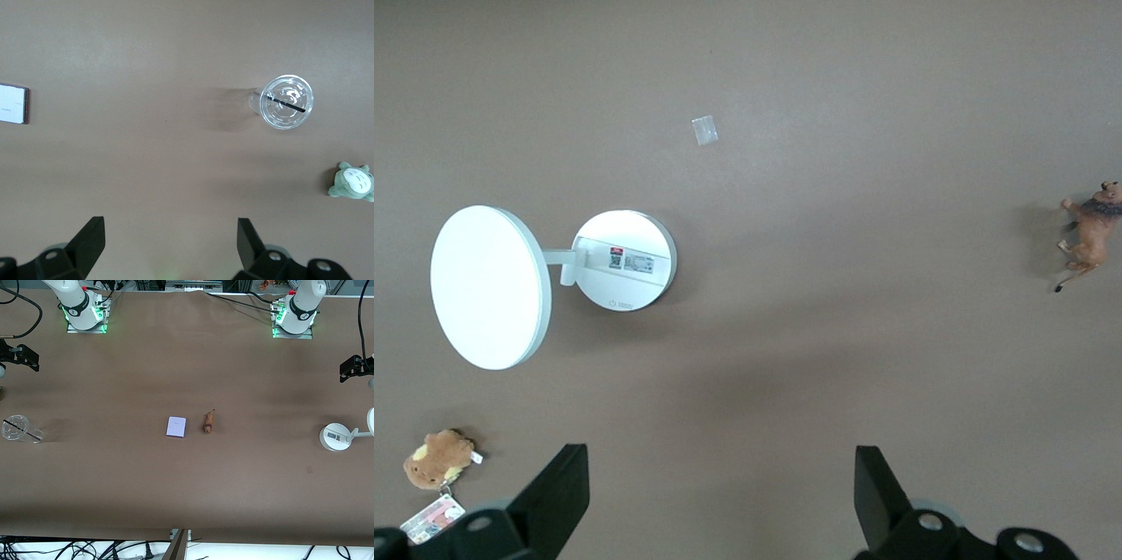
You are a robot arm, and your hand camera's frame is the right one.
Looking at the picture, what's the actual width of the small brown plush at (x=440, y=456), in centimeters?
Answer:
Roughly 8.4cm.
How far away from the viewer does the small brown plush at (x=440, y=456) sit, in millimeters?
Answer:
Roughly 572mm.
